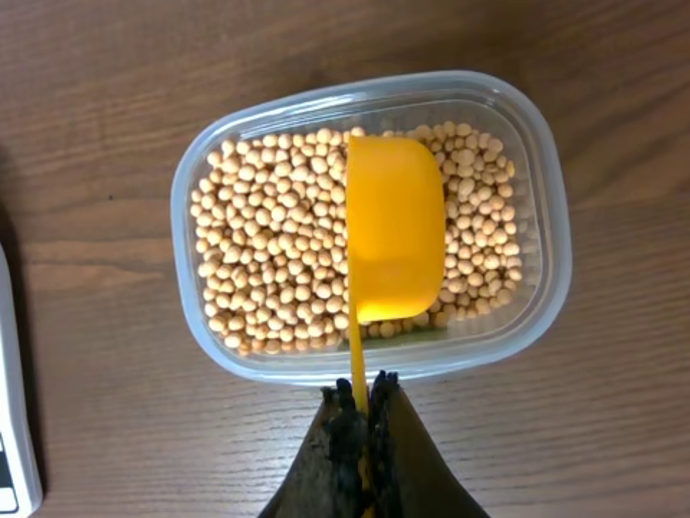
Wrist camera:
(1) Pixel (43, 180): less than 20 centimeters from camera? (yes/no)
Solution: No.
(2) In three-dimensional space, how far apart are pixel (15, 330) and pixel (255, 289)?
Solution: Approximately 19.3 centimeters.
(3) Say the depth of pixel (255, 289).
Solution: Approximately 19.9 centimeters.
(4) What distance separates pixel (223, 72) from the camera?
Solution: Approximately 27.4 centimeters.
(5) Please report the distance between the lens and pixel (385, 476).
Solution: Approximately 6.4 centimeters.
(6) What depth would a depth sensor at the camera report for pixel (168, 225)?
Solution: Approximately 28.1 centimeters.
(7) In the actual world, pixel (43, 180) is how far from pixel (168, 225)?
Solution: Approximately 9.3 centimeters.
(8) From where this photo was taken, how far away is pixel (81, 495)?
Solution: Approximately 29.4 centimeters.
